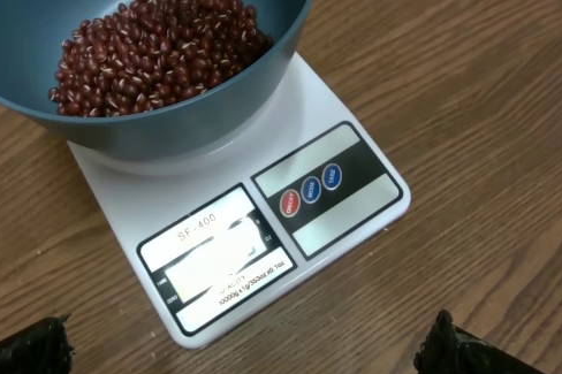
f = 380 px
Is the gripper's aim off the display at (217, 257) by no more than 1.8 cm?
No.
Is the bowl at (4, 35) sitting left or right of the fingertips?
The bowl at (4, 35)? left.
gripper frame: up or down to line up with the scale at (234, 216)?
In gripper coordinates, pointing straight at the scale at (234, 216) requires the gripper to move down.
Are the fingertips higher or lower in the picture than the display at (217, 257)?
The fingertips are lower in the picture.
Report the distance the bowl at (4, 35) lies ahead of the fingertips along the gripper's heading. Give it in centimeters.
That'd be 13.6 cm.
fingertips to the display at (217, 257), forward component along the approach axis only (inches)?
Approximately 3.8 in.
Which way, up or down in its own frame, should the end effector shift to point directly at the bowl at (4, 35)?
In the gripper's frame, the vertical direction toward the bowl at (4, 35) is up.
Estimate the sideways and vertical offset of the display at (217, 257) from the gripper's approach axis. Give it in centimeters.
It's 1.8 cm left and 3.8 cm down in the gripper's frame.
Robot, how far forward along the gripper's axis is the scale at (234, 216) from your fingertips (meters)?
Still 0.111 m.
